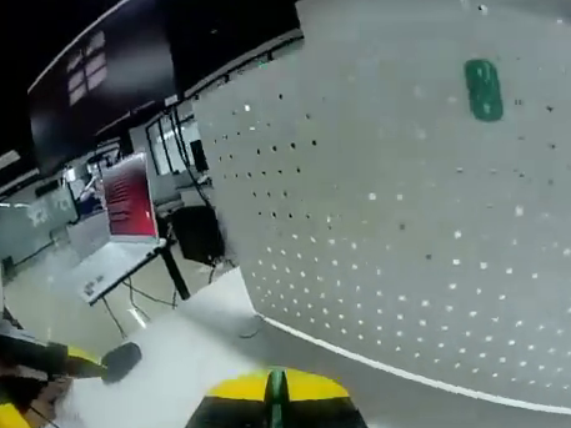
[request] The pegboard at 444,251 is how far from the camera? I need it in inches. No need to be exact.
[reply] 8 inches
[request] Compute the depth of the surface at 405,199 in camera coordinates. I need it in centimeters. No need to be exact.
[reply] 20 centimeters
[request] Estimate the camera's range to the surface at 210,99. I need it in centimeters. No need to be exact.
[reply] 31 centimeters
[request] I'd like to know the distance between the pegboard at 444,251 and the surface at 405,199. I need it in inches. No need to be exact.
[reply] 2 inches
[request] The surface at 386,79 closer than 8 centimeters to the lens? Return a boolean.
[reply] false
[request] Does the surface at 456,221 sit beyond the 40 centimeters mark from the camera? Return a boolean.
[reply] false
